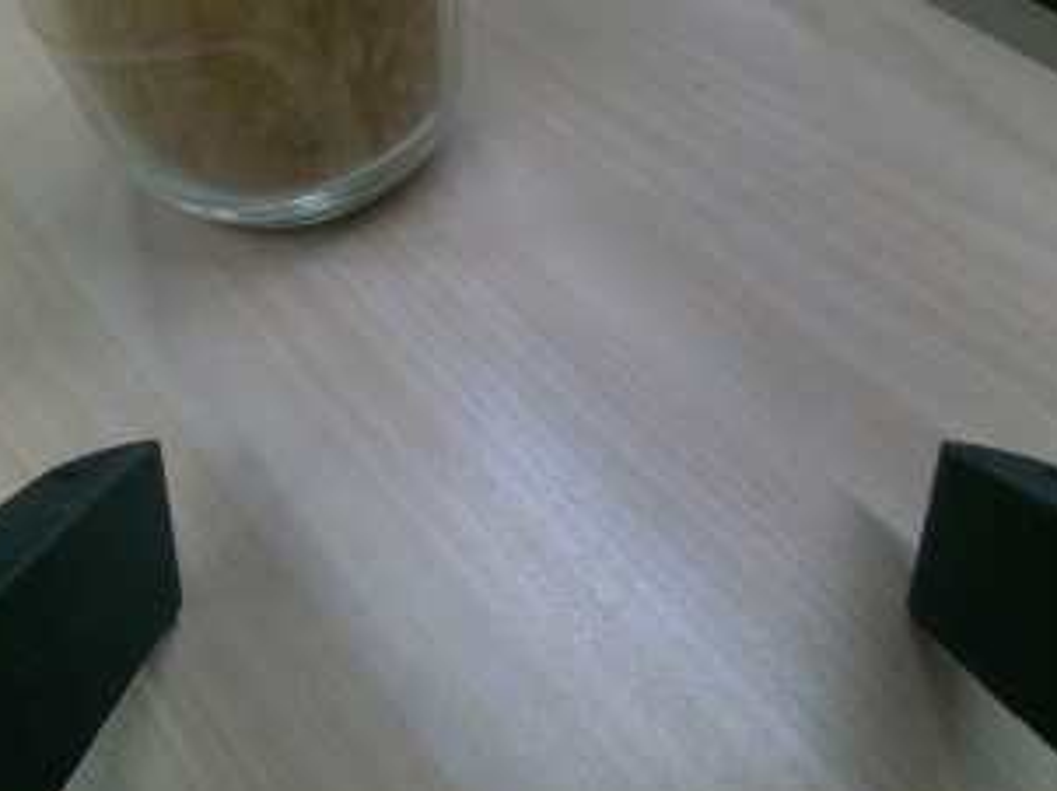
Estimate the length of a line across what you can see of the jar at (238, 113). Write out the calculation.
Physical size ≈ 7.5 cm
Edge pixels: (85, 113), (449, 113)
Apparent size = 449 − 85 = 364 px
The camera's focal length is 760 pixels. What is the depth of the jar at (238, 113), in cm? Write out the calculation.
Distance from the camera = focal length × physical size ÷ apparent size = 760 × 7.5 ÷ 364 = 15.7 cm
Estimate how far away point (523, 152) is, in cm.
18.4
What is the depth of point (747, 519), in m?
0.139
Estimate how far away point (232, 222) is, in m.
0.167
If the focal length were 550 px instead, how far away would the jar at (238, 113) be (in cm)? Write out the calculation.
Distance from the camera = focal length × physical size ÷ apparent size = 550 × 7.5 ÷ 364 = 11.3 cm
